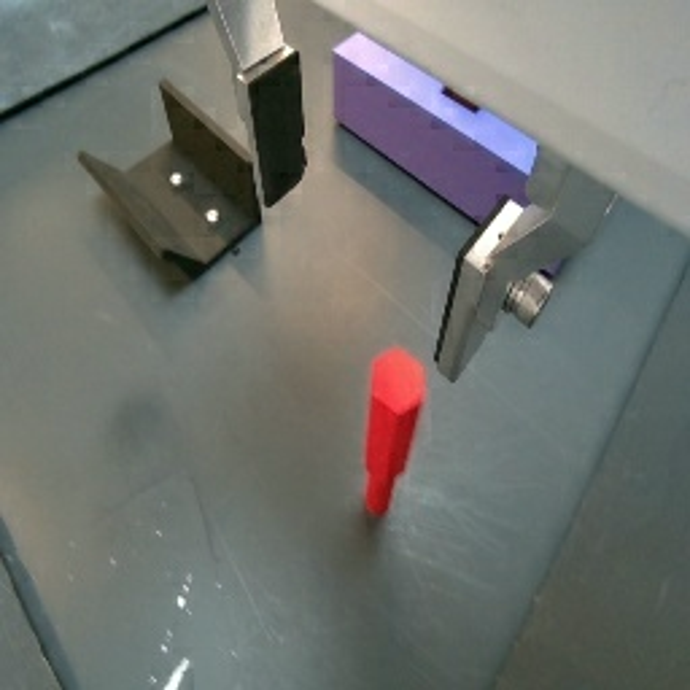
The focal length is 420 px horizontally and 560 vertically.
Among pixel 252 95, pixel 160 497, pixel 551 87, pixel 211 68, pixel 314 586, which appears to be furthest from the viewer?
pixel 211 68

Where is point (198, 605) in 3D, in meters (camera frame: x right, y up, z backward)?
(-0.074, -0.104, -0.222)

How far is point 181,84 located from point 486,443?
40.2cm

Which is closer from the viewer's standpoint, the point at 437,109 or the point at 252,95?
the point at 252,95

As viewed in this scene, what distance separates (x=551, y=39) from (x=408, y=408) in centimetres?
11.5

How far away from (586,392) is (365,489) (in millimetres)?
159

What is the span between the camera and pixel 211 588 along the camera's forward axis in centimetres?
22.6

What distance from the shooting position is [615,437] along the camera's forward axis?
0.254 meters

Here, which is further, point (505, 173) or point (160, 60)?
point (160, 60)

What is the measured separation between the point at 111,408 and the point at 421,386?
0.212 meters

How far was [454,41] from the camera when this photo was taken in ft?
0.231

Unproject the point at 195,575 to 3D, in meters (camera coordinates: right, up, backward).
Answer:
(-0.078, -0.095, -0.229)

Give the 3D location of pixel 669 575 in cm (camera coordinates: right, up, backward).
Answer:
(14.9, -7.8, -18.7)

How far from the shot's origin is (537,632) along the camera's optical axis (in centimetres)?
20.5

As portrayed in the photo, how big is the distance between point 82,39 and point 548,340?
507 millimetres

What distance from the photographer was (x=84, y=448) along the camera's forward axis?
260mm

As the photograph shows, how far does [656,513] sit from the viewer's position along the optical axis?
20.8cm

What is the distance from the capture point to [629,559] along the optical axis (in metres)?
0.202

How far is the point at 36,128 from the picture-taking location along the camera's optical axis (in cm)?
40.6

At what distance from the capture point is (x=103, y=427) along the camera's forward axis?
0.267 metres

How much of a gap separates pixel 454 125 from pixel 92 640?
339 mm

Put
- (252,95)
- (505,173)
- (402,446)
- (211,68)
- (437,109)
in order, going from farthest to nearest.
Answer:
(211,68) → (437,109) → (505,173) → (402,446) → (252,95)

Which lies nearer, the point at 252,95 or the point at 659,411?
the point at 252,95
